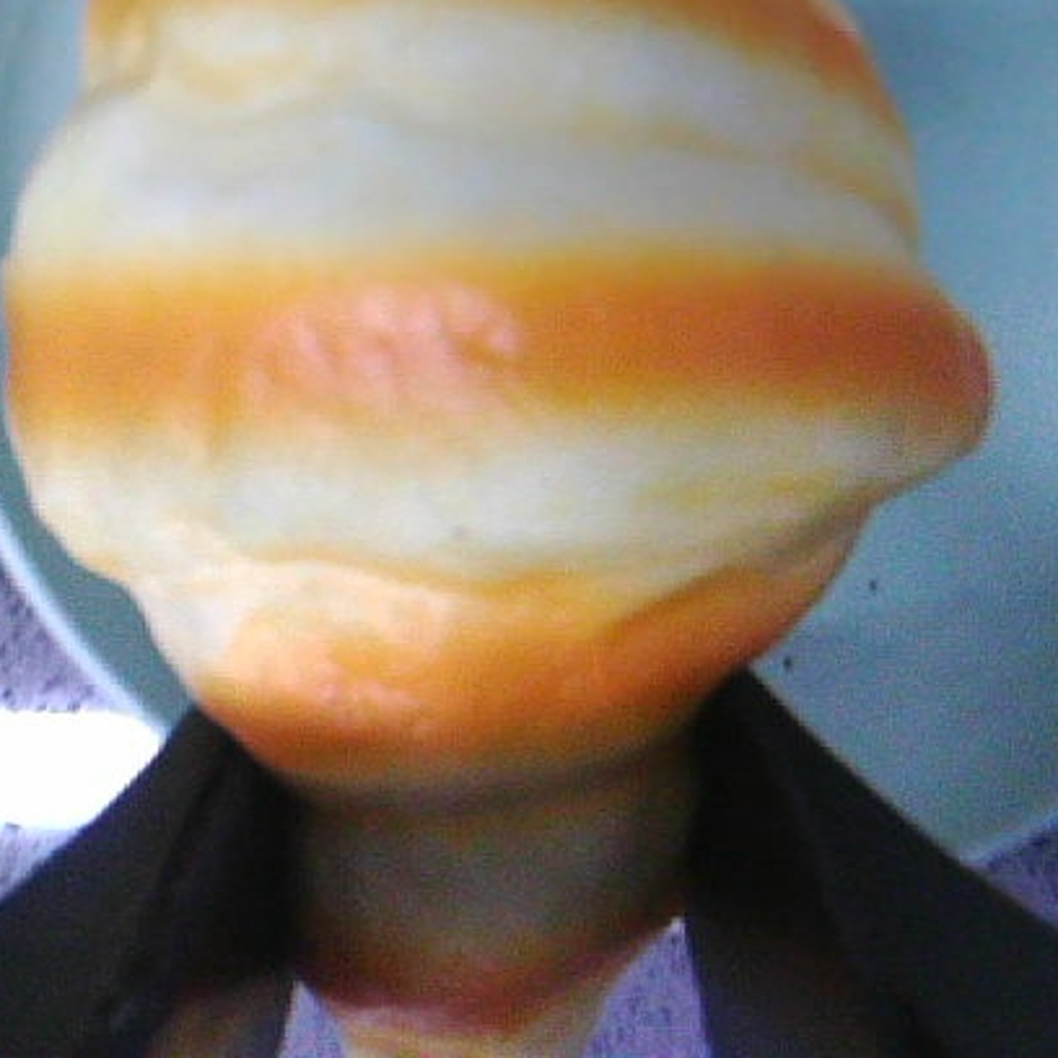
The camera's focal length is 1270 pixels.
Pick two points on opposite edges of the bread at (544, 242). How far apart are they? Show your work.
Physical size ≈ 6.8 cm
Edge pixels: (13, 435), (898, 115)
Apparent size = √((898 − 13)² + (435 − 115)²) = 941 px
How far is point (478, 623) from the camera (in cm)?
7.7
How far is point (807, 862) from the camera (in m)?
0.079
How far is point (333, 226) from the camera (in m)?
0.074
